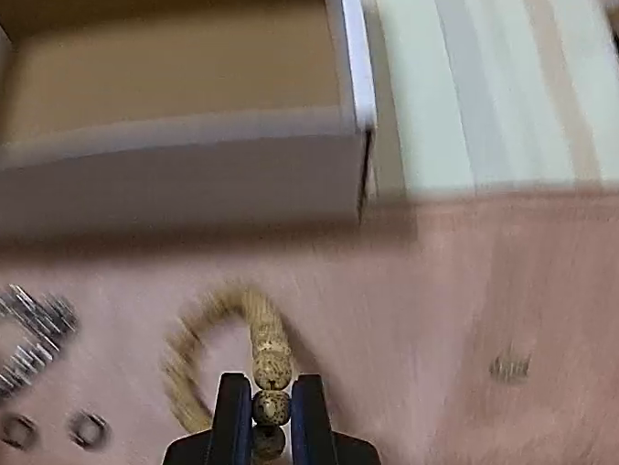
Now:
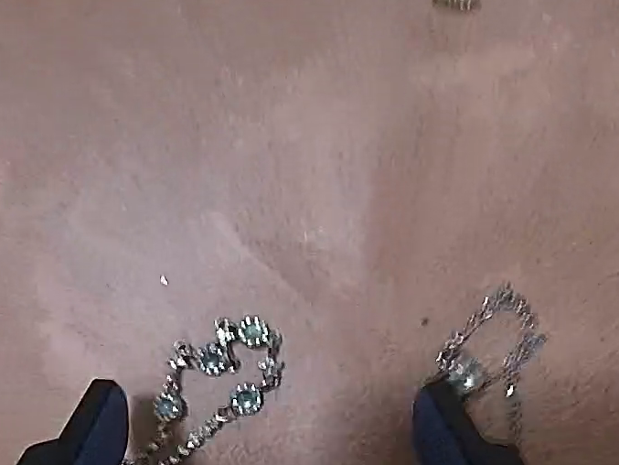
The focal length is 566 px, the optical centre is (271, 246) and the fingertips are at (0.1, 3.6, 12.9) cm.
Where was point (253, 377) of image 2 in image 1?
out of view
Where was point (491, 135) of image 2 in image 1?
out of view
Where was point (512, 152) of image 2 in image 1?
out of view
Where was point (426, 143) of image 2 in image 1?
out of view
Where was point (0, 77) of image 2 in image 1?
[120, 362]
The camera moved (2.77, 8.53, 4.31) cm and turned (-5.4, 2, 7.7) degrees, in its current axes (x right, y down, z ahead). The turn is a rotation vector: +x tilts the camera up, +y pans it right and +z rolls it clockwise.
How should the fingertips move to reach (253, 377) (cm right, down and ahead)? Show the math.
Same point in image 1: out of view, so can't triangulate
Depth ~ 12.8 cm
Right of the camera = (x - centre x) * depth / focal length = (253 - 271) * 12.8 / 566 = -0.4 cm
Down from the camera = (y - centre y) * depth / focal length = (377 - 246) * 12.8 / 566 = 3.0 cm
From the fingertips = (right, down, depth) - fingertips = (-0.4, 3.0, 12.8) - (0.1, 3.6, 12.9) = (-0.5, -0.6, -0.1) cm
Would closing now pinch that exact spot? yes
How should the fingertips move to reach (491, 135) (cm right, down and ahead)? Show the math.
Same point in image 1: out of view, so can't triangulate
Depth ~ 13.6 cm
Right of the camera ~ 5.7 cm
Down from the camera ~ -2.9 cm
From the fingertips = (right, down, depth) - fingertips = (5.7, -2.9, 13.6) - (0.1, 3.6, 12.9) = (5.6, -6.5, 0.7) cm
Would closing now pinch that exact spot? no
